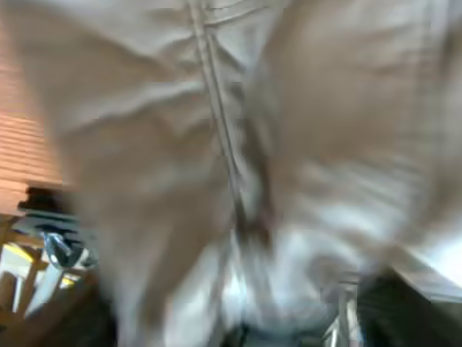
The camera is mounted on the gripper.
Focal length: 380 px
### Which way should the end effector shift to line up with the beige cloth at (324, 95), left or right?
Right.

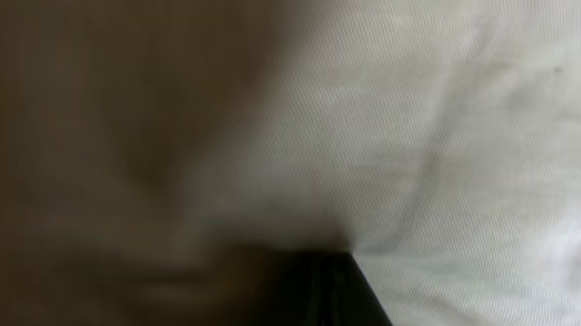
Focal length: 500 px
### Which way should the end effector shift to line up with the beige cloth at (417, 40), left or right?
Right.

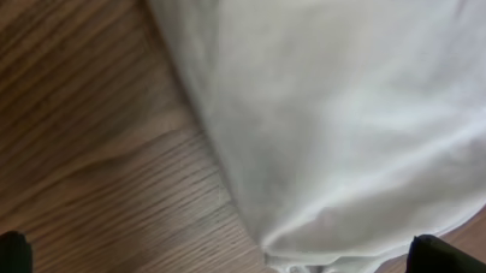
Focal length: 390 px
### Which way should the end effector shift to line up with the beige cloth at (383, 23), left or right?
Right.

